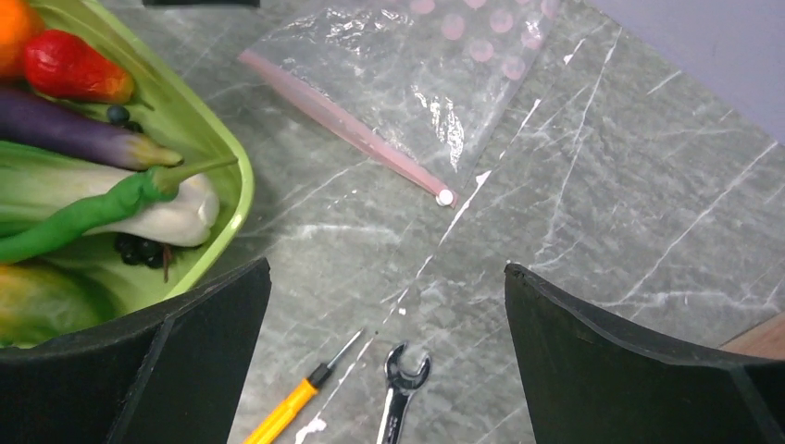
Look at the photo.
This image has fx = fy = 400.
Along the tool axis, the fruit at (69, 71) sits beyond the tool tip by 0.236 m.
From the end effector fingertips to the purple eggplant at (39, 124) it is 0.345 m.
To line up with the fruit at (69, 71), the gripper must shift left.
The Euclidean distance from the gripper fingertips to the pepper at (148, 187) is 0.197 m.
